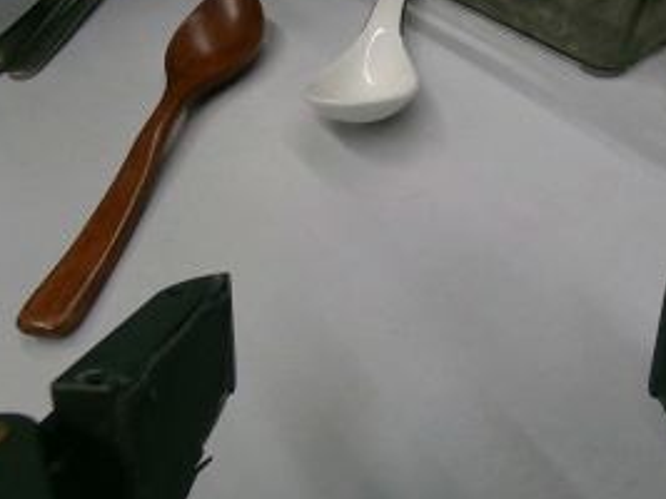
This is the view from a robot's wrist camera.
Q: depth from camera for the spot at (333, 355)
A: I'd say 14.6 cm.
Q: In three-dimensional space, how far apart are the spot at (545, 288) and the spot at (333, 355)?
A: Best guess: 6.3 cm.
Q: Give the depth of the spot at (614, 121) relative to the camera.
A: 19.0 cm.
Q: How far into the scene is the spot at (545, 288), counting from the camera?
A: It's roughly 14.9 cm from the lens.
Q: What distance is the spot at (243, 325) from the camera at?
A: Its depth is about 15.7 cm.
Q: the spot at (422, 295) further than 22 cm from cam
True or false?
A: False
